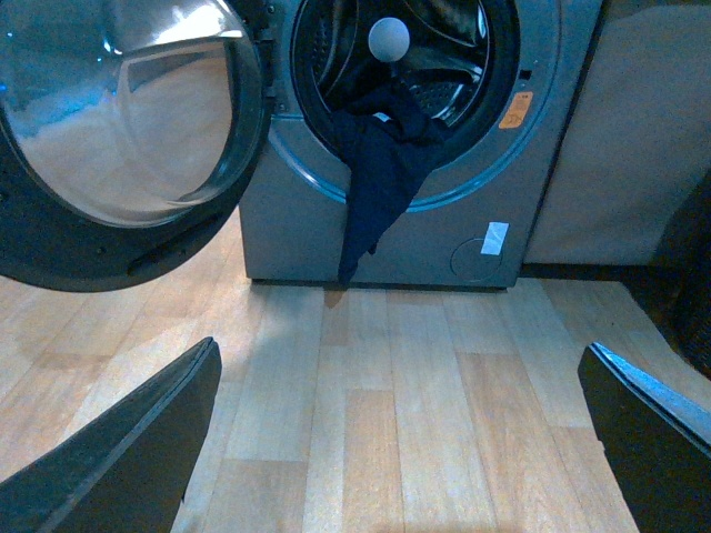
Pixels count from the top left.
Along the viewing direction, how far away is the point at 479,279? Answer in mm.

1035

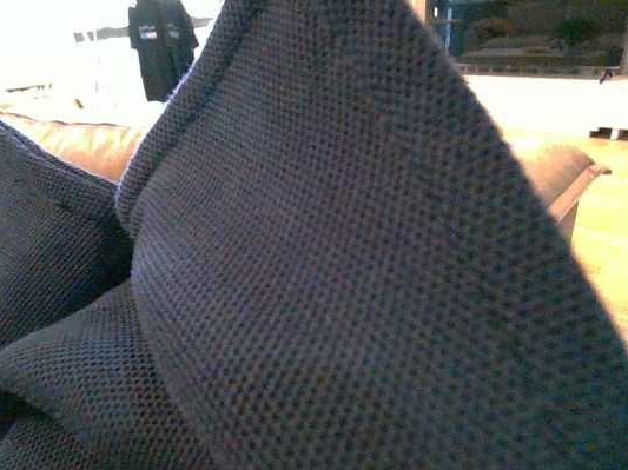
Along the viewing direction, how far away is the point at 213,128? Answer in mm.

65

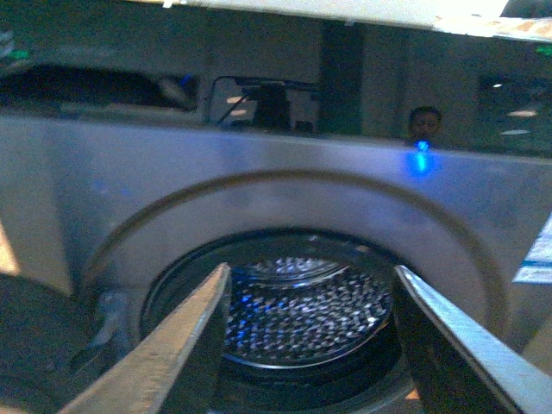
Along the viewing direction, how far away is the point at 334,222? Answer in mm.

311

